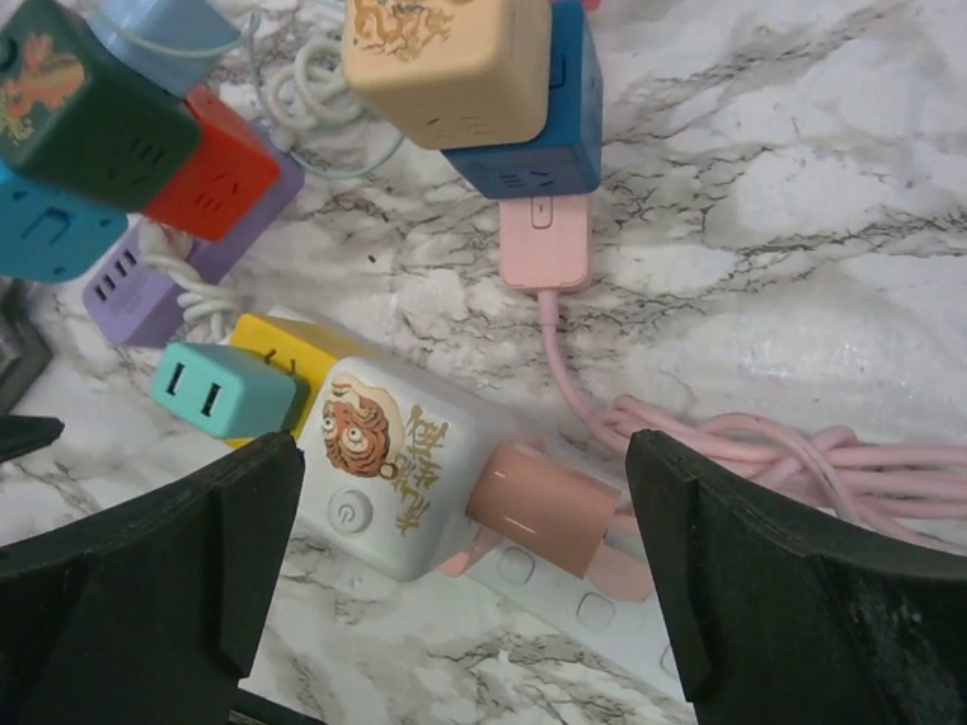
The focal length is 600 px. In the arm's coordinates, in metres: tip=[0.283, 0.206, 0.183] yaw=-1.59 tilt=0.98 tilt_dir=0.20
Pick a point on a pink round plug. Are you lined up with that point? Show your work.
Pink round plug: pixel (538, 508)
Going straight down, the gripper lands at: (505, 436)
Offset right in the image ≈ 0.010 m
Offset up in the image ≈ -0.022 m
Image right, in the arm's axes = (cos(yaw), sin(yaw)) = (cos(-1.59), sin(-1.59)) = (-0.019, -1.000)
Image up, in the arm's axes = (-sin(yaw), cos(yaw)) = (1.000, -0.019)
Move = offset right · image right + offset up · image up = 0.010 · (-0.019, -1.000) + (-0.022) · (1.000, -0.019) = (-0.022, -0.010) m
New position = tip + move = (0.283, 0.206) + (-0.022, -0.010) = (0.261, 0.196) m
Length of the move = √((-0.022)² + (-0.010)²) = 0.024 m
Lined up (within 0.02 m)? 0.024 ≥ 0.02, so no
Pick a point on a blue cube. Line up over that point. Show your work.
Blue cube: pixel (553, 139)
Going straight down, the gripper lands at: (505, 436)
Offset right in the image ≈ 0.009 m
Offset up in the image ≈ 0.112 m
Image right, in the arm's axes = (cos(yaw), sin(yaw)) = (cos(-1.59), sin(-1.59)) = (-0.019, -1.000)
Image up, in the arm's axes = (-sin(yaw), cos(yaw)) = (1.000, -0.019)
Move = offset right · image right + offset up · image up = 0.009 · (-0.019, -1.000) + 0.112 · (1.000, -0.019) = (0.112, -0.011) m
New position = tip + move = (0.283, 0.206) + (0.112, -0.011) = (0.395, 0.195) m
Length of the move = √(0.112² + (-0.011)²) = 0.113 m
Lined up before moving (within 0.02 m)? 0.113 ≥ 0.02, so no
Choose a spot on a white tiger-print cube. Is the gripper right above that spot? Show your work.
White tiger-print cube: pixel (386, 459)
Going straight down, the gripper lands at: (505, 436)
Offset right in the image ≈ -0.033 m
Offset up in the image ≈ -0.007 m
Image right, in the arm's axes = (cos(yaw), sin(yaw)) = (cos(-1.59), sin(-1.59)) = (-0.019, -1.000)
Image up, in the arm's axes = (-sin(yaw), cos(yaw)) = (1.000, -0.019)
Move = offset right · image right + offset up · image up = -0.033 · (-0.019, -1.000) + (-0.007) · (1.000, -0.019) = (-0.006, 0.033) m
New position = tip + move = (0.283, 0.206) + (-0.006, 0.033) = (0.277, 0.239) m
Length of the move = √((-0.006)² + 0.033²) = 0.034 m
Lined up (within 0.02 m)? 0.034 ≥ 0.02, so no
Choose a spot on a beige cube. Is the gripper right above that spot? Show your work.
Beige cube: pixel (447, 55)
Going straight down, the gripper lands at: (505, 436)
Offset right in the image ≈ -0.012 m
Offset up in the image ≈ 0.116 m
Image right, in the arm's axes = (cos(yaw), sin(yaw)) = (cos(-1.59), sin(-1.59)) = (-0.019, -1.000)
Image up, in the arm's axes = (-sin(yaw), cos(yaw)) = (1.000, -0.019)
Move = offset right · image right + offset up · image up = -0.012 · (-0.019, -1.000) + 0.116 · (1.000, -0.019) = (0.116, 0.010) m
New position = tip + move = (0.283, 0.206) + (0.116, 0.010) = (0.399, 0.216) m
Length of the move = √(0.116² + 0.010²) = 0.116 m
Lined up (within 0.02 m)? 0.116 ≥ 0.02, so no
